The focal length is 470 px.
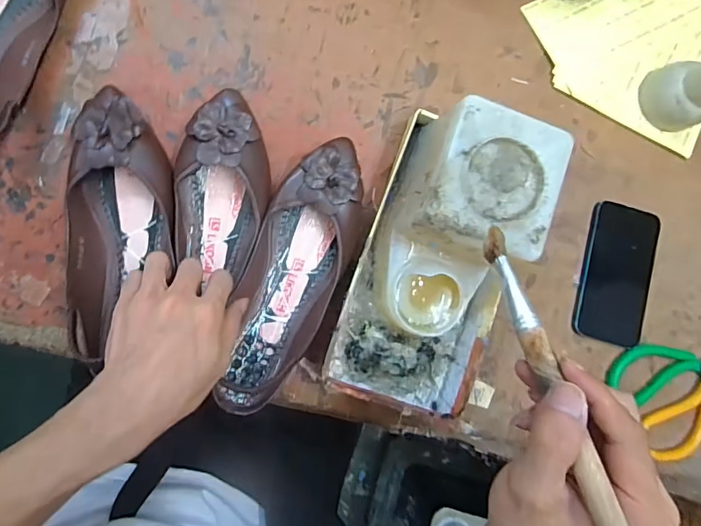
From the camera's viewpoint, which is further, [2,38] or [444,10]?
[444,10]

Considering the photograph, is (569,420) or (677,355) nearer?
(569,420)

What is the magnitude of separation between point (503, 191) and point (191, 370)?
281 millimetres

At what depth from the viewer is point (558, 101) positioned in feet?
1.738

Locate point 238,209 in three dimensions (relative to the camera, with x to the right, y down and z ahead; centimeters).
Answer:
(-11.3, -5.4, 45.1)

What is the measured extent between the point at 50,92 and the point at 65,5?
0.089 meters

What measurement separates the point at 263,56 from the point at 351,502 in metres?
1.109

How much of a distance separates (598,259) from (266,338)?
356 millimetres

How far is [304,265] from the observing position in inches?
18.30

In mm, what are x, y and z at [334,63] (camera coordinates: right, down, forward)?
(-19, -212, 478)

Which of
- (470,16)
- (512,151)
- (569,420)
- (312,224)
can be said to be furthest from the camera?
(470,16)

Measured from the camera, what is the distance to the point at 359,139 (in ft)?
1.587

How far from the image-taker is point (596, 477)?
0.264 meters

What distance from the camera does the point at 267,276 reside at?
454mm

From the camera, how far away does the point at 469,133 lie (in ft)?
1.259

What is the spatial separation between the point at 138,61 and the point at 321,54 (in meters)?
0.187

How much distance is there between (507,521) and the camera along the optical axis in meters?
0.289

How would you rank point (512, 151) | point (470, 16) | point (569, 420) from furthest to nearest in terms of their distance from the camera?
point (470, 16) → point (512, 151) → point (569, 420)

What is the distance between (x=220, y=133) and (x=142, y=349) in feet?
0.648

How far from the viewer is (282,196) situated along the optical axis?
43.4 cm

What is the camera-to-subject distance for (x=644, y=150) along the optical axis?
21.76 inches

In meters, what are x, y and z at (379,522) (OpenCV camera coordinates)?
(0.056, 0.584, 1.143)

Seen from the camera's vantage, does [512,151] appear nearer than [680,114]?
Yes
